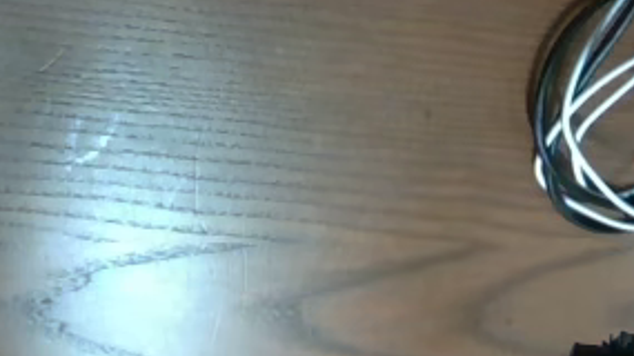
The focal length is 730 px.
the surface at (x=47, y=196) depth from viewpoint	27 centimeters
the surface at (x=210, y=143) ↔ the surface at (x=116, y=350) distance	11 centimeters
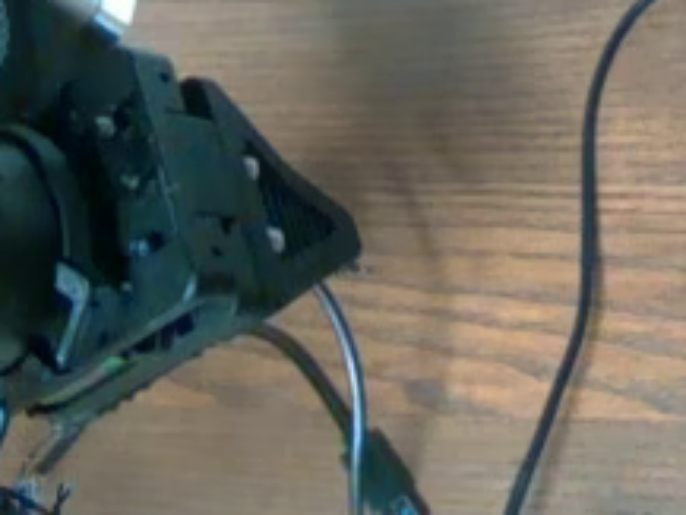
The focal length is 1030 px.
the surface at (x=83, y=244) depth from viewpoint	25 centimeters
the surface at (x=573, y=235) ↔ the surface at (x=99, y=45) distance	20 centimeters
